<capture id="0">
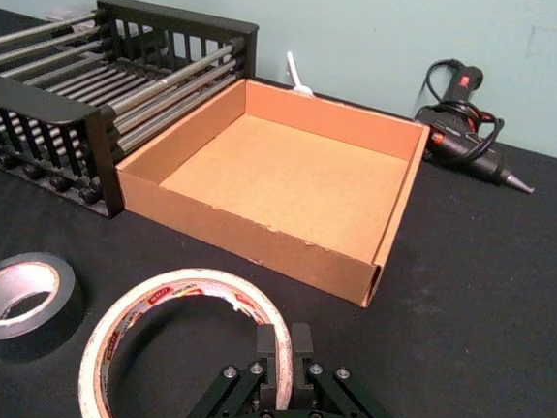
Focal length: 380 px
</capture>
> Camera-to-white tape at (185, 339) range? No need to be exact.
217 millimeters
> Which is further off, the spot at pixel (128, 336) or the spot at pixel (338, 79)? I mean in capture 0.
the spot at pixel (338, 79)
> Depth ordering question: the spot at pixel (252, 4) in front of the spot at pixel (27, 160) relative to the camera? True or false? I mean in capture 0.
false
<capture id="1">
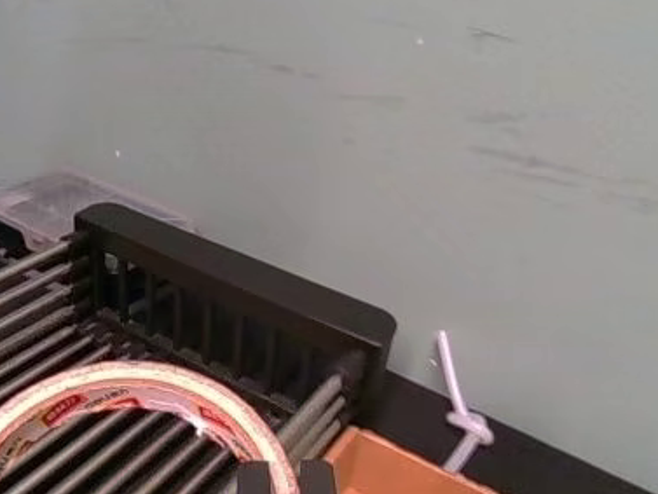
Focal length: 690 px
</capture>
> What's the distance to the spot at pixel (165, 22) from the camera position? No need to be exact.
475 millimeters
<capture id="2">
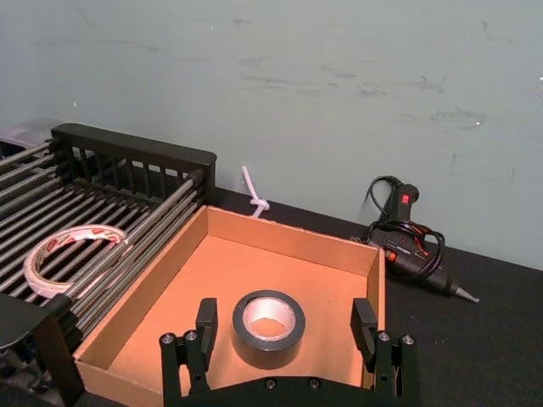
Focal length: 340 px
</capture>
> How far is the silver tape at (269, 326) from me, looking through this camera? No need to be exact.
292 millimeters
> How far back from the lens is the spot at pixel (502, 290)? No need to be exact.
358 millimeters
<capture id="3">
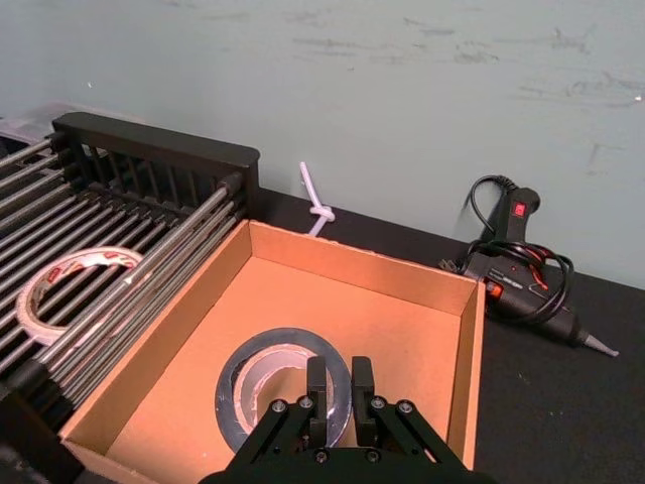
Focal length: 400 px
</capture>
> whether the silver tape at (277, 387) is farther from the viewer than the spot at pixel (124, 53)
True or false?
false
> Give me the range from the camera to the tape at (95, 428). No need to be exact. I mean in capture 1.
355 millimeters
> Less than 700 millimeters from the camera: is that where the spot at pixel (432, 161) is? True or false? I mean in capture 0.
true
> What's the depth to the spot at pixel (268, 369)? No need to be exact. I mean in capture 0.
152 millimeters
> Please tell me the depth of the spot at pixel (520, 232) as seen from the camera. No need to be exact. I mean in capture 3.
314 millimeters
